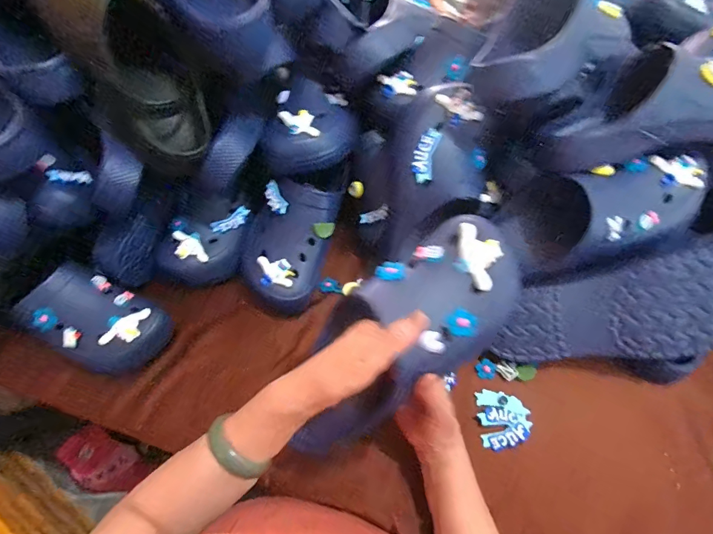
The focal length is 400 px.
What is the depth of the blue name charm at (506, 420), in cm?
47.9
